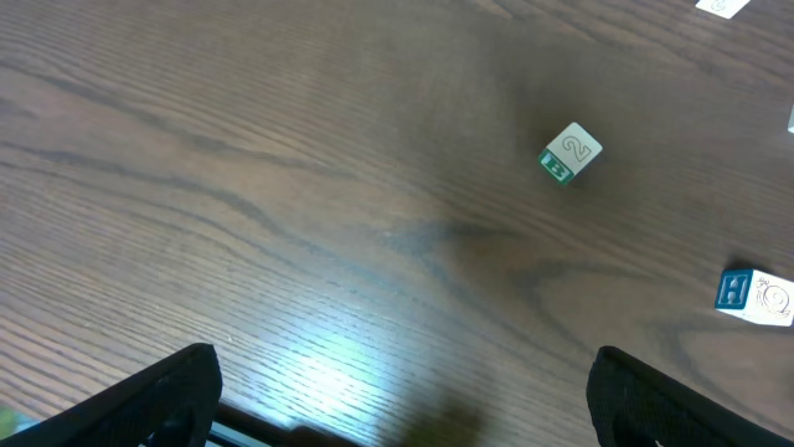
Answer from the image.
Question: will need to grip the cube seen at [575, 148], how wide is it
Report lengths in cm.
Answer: Approximately 3.9 cm.

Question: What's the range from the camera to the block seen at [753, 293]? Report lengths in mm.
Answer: Its depth is about 269 mm.

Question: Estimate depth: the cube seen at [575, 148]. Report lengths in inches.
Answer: 11.6 in, roughly.

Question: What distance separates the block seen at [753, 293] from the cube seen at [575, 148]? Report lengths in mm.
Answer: Roughly 153 mm in a straight line.

